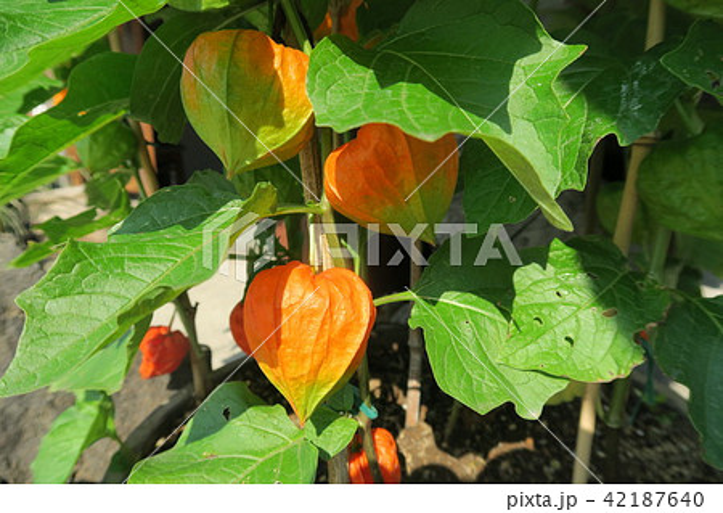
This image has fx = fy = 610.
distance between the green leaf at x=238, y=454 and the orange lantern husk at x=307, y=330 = 7 cm.
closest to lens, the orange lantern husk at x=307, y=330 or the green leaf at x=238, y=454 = The orange lantern husk.
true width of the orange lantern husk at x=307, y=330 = 4 cm.
